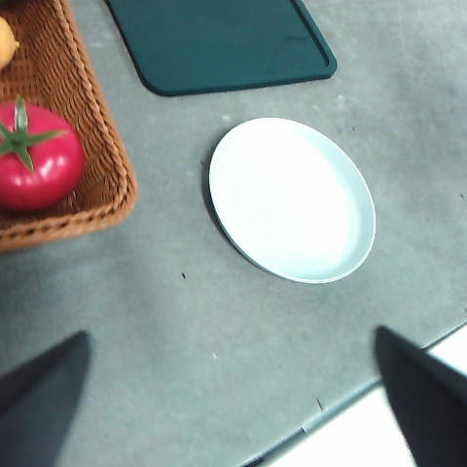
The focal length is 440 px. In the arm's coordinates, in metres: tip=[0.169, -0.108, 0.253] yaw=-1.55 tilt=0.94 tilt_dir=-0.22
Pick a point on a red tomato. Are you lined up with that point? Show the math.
Red tomato: at (33, 165)
Spot straight below the gripper: (131, 441)
Gap right in the picture ~ -0.094 m
Gap up in the picture ~ 0.153 m
Picture right, in the arm's axes = (cos(yaw), sin(yaw)) = (cos(-1.55), sin(-1.55)) = (0.021, -1.000)
Picture up, in the arm's axes = (-sin(yaw), cos(yaw)) = (1.000, 0.021)
Move = gap right * picture right + gap up * picture up = -0.094 * (0.021, -1.000) + 0.153 * (1.000, 0.021) = (0.151, 0.097) m
New position = tip + move = (0.169, -0.108) + (0.151, 0.097) = (0.320, -0.011) m
Length of the move = sqrt(0.151**2 + 0.097**2) = 0.179 m
Lined up (within 0.02 m)? 0.179 >= 0.02, so no
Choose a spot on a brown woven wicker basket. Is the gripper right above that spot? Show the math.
Brown woven wicker basket: at (50, 72)
Spot straight below the gripper: (131, 441)
Gap right in the picture ~ -0.110 m
Gap up in the picture ~ 0.281 m
Picture right, in the arm's axes = (cos(yaw), sin(yaw)) = (cos(-1.55), sin(-1.55)) = (0.021, -1.000)
Picture up, in the arm's axes = (-sin(yaw), cos(yaw)) = (1.000, 0.021)
Move = gap right * picture right + gap up * picture up = -0.110 * (0.021, -1.000) + 0.281 * (1.000, 0.021) = (0.279, 0.116) m
New position = tip + move = (0.169, -0.108) + (0.279, 0.116) = (0.448, 0.008) m
Length of the move = sqrt(0.279**2 + 0.116**2) = 0.302 m
Lined up (within 0.02 m)? 0.302 >= 0.02, so no
